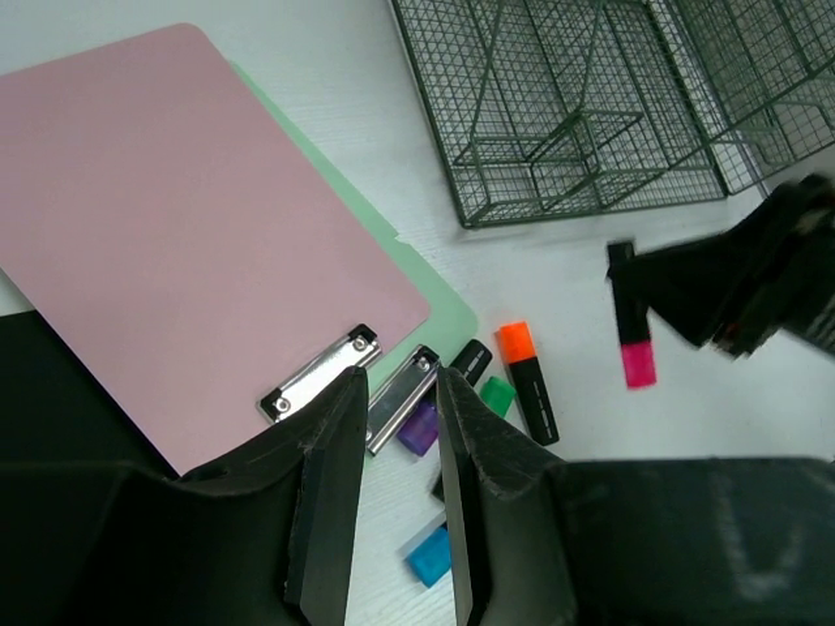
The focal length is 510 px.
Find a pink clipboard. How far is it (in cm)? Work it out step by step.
Position in the image: (175, 238)
Edges: (33, 68), (289, 374)
Size in the image = sqrt((289 - 33)^2 + (374 - 68)^2) = 399 px
Actual size ≈ 27.4 cm
Depth = focal length * actual size / size in the image = 510 * 27.4 / 399 = 35.0 cm
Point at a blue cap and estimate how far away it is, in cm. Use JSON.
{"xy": [431, 561], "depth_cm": 35.1}
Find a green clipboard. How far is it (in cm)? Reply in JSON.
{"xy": [450, 326], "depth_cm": 42.4}
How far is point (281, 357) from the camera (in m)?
0.358
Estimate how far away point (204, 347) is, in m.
0.337
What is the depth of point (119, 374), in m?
0.311
